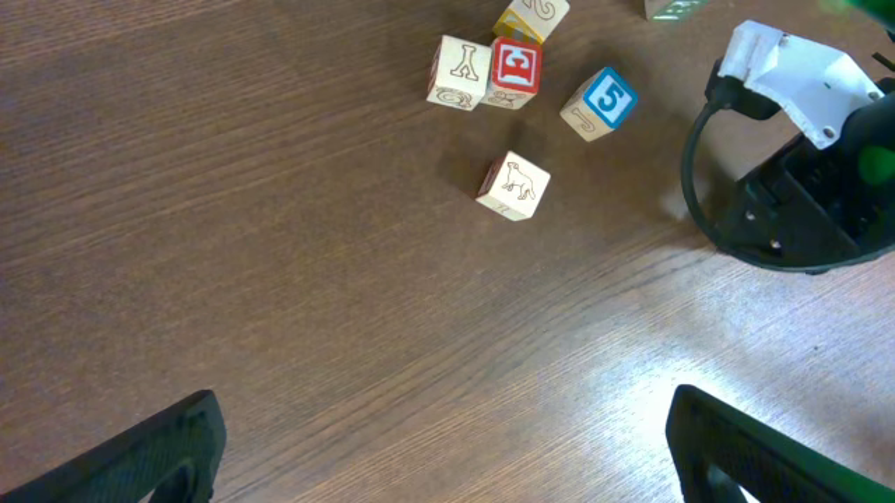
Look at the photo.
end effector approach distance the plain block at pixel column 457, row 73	8 inches
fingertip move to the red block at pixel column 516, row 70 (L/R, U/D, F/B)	Right by 2 inches, then up by 2 inches, then forward by 9 inches
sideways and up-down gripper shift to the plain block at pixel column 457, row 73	Right by 0 inches, then up by 2 inches
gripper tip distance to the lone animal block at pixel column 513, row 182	8 inches
